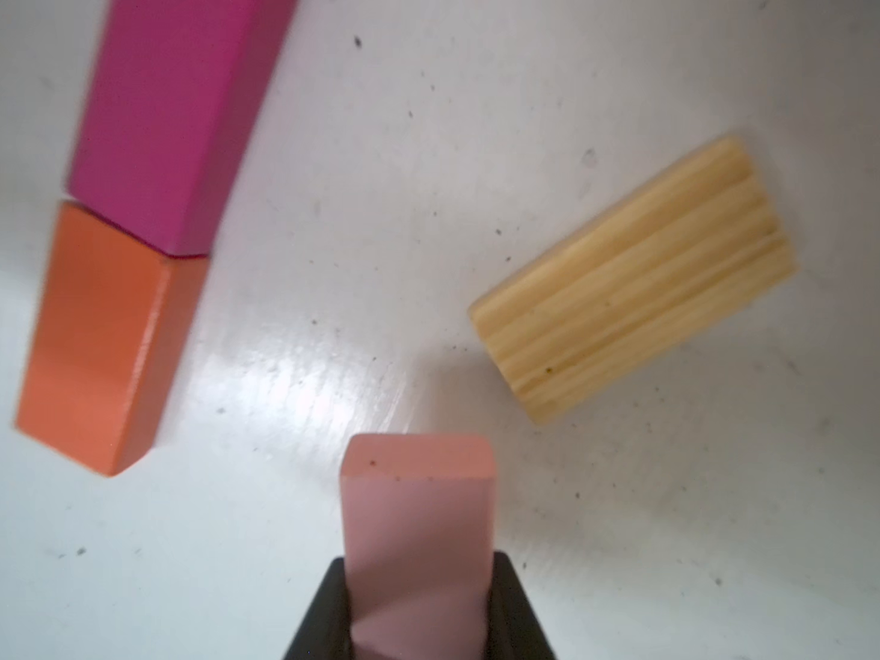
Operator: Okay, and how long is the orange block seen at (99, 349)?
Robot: 5.9 centimeters
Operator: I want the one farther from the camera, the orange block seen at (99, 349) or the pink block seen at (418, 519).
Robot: the orange block
